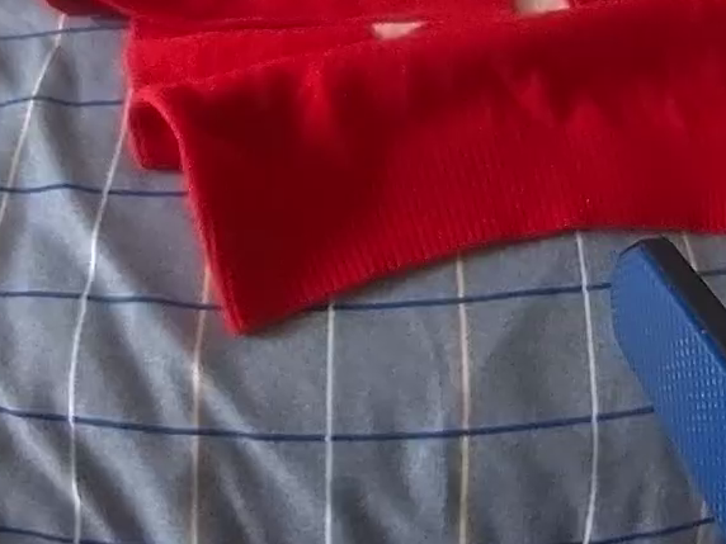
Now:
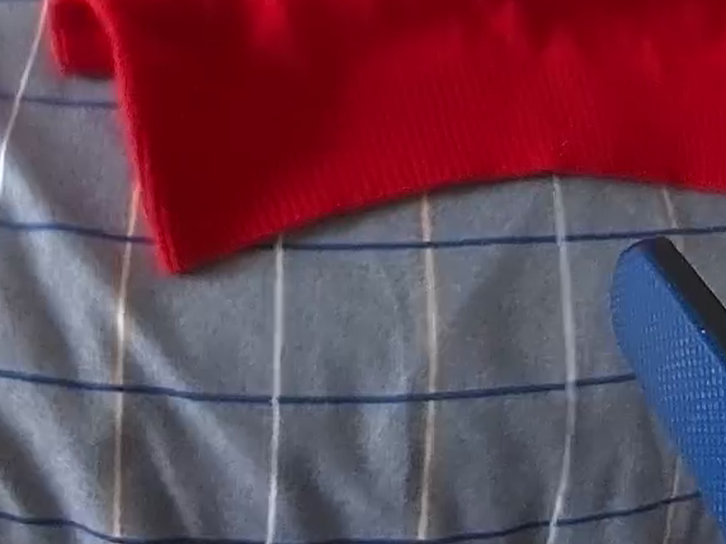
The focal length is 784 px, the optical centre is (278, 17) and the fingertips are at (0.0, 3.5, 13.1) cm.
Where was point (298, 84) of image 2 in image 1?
[345, 166]
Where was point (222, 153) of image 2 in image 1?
[279, 230]
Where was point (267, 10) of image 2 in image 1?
[314, 104]
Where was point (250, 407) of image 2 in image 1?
[306, 445]
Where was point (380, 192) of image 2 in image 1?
[419, 256]
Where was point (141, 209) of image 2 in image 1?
[212, 282]
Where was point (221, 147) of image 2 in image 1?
[278, 225]
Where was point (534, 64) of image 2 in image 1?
[559, 131]
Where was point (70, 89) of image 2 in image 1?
[150, 182]
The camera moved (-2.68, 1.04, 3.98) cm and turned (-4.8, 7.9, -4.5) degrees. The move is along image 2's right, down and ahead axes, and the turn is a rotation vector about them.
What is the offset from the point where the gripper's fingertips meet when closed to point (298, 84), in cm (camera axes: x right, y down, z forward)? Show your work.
Same point in image 1: (345, 166)
Lens distortion: small
Corrected for the turn = (345, 166) rotated by (4.8, -7.9, 4.5) degrees = (227, 99)
Shift in x = 227 − 298 = -71 px
Pixels from centre = 227 − 278 = -51 px
Depth = (focal length × move right − pixels from centre × move ahead) ÷ shift = (784 × (-2.68) − (-51) × 3.98) ÷ (-71) = (-2101.12 − (-202.98)) ÷ (-71) = -1898.14 ÷ (-71) = 26.7 cm
Right of the camera = (x − centre x) × depth ÷ focal length = (298 − 278) × 26.7 ÷ 784 = 0.7 cm
Down from the camera = (y − centre y) × depth ÷ focal length = (84 − 17) × 26.7 ÷ 784 = 2.3 cm
Offset = (right, down, depth) − fingertips = (0.7, 2.3, 26.7) − (0.0, 3.5, 13.1) = (0.7, -1.2, 13.6) cm
If I closed now, would that point be between the fingertips? no
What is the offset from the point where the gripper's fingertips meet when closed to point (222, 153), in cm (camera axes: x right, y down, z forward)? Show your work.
Same point in image 1: (279, 230)
Lens distortion: small
Corrected for the turn = (279, 230) rotated by (4.8, -7.9, 4.5) degrees = (157, 158)
Shift in x = 157 − 222 = -65 px
Pixels from centre = 157 − 278 = -121 px
Depth = (focal length × move right − pixels from centre × move ahead) ÷ shift = (784 × (-2.68) − (-121) × 3.98) ÷ (-65) = (-2101.12 − (-481.58)) ÷ (-65) = -1619.54 ÷ (-65) = 24.9 cm
Right of the camera = (x − centre x) × depth ÷ focal length = (222 − 278) × 24.9 ÷ 784 = -1.8 cm
Down from the camera = (y − centre y) × depth ÷ focal length = (153 − 17) × 24.9 ÷ 784 = 4.3 cm
Offset = (right, down, depth) − fingertips = (-1.8, 4.3, 24.9) − (0.0, 3.5, 13.1) = (-1.8, 0.8, 11.8) cm
If I closed now, would that point be between the fingertips? no
